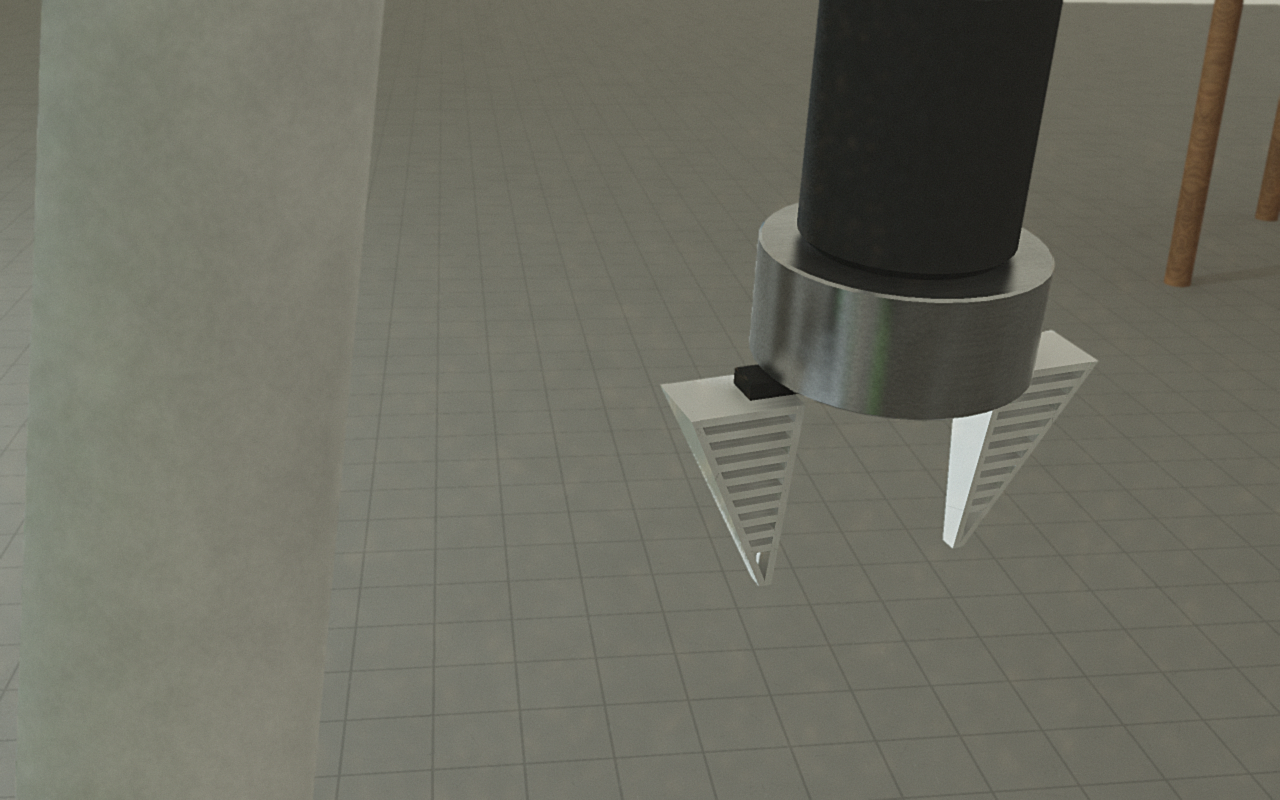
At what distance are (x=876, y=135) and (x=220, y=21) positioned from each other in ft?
0.694

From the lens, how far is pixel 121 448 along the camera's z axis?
0.585 ft

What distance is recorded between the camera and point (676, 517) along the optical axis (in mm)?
928

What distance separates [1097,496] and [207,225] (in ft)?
2.941

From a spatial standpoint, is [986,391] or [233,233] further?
[986,391]

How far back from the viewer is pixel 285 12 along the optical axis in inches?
6.71

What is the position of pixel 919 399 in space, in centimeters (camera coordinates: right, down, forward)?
(7.6, 0.0, 36.2)

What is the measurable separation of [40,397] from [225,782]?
6.1 cm

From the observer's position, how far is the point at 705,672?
75.3 centimetres

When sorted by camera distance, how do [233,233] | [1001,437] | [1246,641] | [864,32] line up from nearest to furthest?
1. [233,233]
2. [864,32]
3. [1001,437]
4. [1246,641]

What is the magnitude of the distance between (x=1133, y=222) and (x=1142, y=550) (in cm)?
93.5

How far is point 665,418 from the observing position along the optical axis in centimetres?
108.9

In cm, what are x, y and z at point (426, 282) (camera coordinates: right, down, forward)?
(-22.5, -12.4, 141.3)

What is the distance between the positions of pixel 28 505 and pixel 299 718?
0.165ft

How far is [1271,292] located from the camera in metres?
1.454

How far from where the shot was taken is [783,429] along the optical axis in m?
0.387

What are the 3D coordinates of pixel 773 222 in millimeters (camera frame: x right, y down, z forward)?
(39, -52, 396)

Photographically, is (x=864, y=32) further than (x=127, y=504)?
Yes

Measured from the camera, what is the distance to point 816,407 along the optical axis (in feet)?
3.671

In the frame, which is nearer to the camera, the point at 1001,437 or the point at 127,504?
the point at 127,504

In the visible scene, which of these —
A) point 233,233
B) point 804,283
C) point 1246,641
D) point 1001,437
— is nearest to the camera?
point 233,233

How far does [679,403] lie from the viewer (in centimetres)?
38.2

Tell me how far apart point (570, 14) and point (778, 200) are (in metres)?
2.145
